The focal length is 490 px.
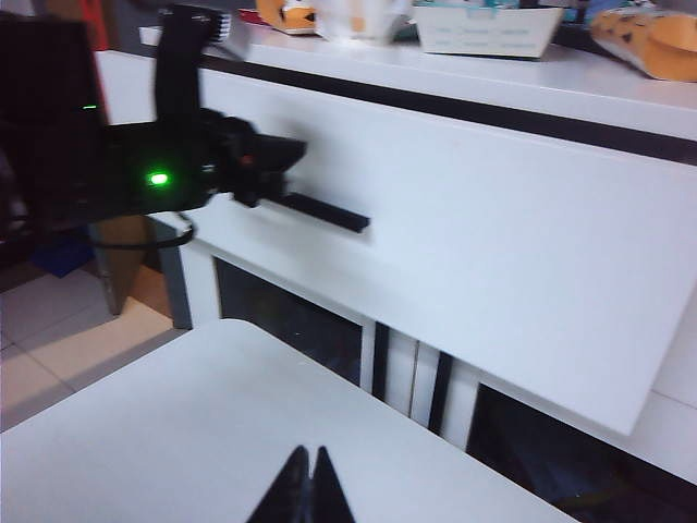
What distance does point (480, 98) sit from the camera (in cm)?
36.9

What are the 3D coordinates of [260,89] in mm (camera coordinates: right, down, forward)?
(-95, -172, 503)

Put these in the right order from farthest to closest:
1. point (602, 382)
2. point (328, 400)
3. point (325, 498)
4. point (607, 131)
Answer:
1. point (328, 400)
2. point (602, 382)
3. point (607, 131)
4. point (325, 498)

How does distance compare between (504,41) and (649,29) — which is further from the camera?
(504,41)

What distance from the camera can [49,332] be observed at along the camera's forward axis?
1731 millimetres

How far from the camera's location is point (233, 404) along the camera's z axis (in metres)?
0.52

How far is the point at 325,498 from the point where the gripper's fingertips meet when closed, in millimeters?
17

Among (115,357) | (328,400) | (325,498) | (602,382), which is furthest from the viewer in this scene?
(115,357)

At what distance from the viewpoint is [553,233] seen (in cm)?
38.0

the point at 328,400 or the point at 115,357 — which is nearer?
the point at 328,400

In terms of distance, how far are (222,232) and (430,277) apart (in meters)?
0.31

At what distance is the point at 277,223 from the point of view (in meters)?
0.57

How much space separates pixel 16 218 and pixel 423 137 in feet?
0.96

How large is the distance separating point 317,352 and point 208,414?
173 millimetres

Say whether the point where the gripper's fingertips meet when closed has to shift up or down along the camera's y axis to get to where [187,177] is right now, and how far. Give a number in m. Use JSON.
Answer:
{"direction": "up", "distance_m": 0.092}

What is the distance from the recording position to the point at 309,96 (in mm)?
470

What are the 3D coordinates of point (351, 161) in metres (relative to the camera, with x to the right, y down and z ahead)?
(-0.003, -0.093, 0.469)

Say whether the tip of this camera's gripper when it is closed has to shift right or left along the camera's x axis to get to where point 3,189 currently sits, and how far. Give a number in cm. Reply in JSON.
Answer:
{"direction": "left", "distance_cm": 17.1}

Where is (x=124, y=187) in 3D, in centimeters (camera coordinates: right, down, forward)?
(-13.9, -4.4, 30.1)

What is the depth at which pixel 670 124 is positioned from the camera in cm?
30.7

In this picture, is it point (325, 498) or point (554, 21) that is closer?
point (325, 498)

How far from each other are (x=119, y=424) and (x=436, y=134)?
40.6 cm

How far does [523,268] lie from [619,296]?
72 mm

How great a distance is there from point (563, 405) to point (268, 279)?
0.37m

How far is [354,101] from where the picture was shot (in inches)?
17.42

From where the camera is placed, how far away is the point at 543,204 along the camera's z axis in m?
0.38

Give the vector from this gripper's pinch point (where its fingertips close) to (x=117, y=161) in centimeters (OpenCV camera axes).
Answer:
(-13.2, -9.5, 20.0)
